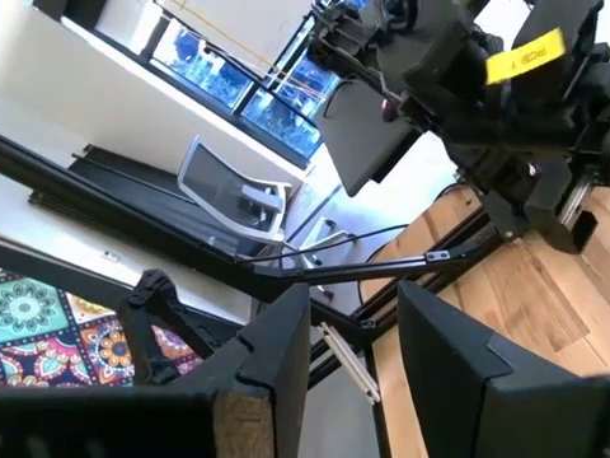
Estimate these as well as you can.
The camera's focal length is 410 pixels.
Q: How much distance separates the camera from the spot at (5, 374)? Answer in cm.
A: I'd say 177.2 cm.
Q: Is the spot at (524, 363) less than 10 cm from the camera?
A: yes
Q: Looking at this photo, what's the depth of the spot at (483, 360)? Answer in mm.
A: Estimated at 64 mm.
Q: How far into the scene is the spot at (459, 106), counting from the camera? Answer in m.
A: I'd say 0.294 m.
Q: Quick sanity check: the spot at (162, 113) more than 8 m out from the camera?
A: no
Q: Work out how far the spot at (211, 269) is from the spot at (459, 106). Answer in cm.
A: Just about 43.3 cm.
